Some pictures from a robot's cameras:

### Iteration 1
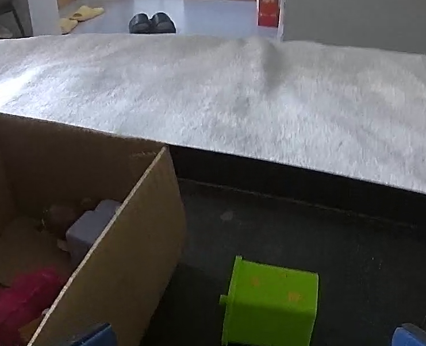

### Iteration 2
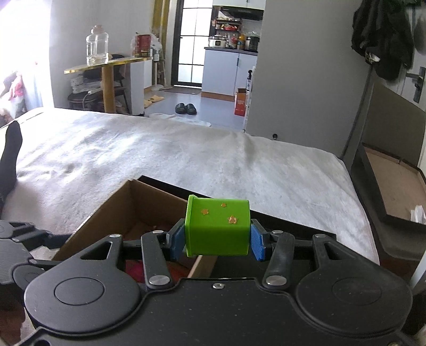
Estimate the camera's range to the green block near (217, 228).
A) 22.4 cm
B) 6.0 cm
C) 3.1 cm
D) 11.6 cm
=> D) 11.6 cm
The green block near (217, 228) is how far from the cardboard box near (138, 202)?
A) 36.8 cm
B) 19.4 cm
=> B) 19.4 cm
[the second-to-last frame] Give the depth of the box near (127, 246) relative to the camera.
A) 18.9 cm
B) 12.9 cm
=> A) 18.9 cm
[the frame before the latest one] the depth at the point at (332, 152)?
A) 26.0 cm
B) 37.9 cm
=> B) 37.9 cm
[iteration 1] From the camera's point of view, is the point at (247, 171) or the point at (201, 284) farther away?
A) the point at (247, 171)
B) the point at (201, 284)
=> A) the point at (247, 171)
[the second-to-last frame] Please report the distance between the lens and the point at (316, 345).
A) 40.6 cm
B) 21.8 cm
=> B) 21.8 cm
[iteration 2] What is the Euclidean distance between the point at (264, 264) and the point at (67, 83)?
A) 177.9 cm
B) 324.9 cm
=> A) 177.9 cm
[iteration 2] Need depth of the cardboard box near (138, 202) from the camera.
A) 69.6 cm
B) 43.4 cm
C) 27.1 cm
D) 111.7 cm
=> C) 27.1 cm
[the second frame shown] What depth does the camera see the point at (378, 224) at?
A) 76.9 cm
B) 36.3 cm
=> B) 36.3 cm
